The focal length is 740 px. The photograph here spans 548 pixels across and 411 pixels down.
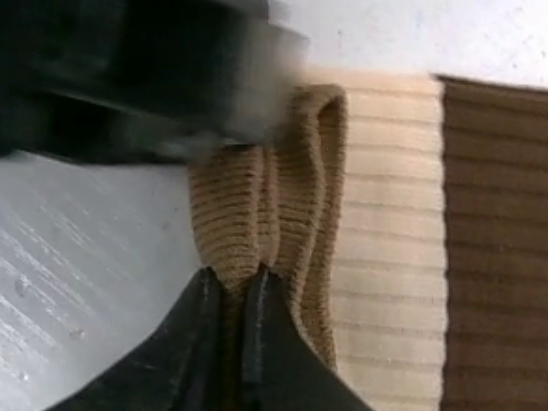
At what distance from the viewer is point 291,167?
0.494ft

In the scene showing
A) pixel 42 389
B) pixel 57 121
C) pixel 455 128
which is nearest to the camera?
pixel 57 121

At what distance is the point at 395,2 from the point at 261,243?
67mm

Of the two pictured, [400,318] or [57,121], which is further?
[400,318]

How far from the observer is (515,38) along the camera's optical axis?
17.5 centimetres

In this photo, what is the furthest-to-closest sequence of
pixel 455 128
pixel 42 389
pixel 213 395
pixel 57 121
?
pixel 455 128 > pixel 42 389 > pixel 213 395 > pixel 57 121

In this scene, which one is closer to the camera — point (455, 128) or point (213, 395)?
point (213, 395)

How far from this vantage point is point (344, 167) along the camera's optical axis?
0.522ft

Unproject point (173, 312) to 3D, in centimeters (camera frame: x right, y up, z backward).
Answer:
(-1.6, -1.7, -12.0)

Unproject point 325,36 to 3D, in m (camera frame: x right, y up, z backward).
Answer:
(0.012, 0.038, -0.166)

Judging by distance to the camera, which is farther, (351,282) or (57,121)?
(351,282)

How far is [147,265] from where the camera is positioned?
152 mm

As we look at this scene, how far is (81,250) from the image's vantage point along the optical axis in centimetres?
15.0

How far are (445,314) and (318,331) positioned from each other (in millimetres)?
30

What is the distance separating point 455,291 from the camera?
161 millimetres

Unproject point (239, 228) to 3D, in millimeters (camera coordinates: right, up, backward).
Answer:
(-7, -4, -141)

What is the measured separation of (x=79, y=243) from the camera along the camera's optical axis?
150 millimetres

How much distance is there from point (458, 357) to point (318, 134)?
5.6cm

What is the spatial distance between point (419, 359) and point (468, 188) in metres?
0.04

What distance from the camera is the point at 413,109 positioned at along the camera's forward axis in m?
0.17

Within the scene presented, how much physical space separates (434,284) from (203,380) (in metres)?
0.08

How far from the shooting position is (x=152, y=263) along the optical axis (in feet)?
0.50

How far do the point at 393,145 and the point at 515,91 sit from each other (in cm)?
3.4
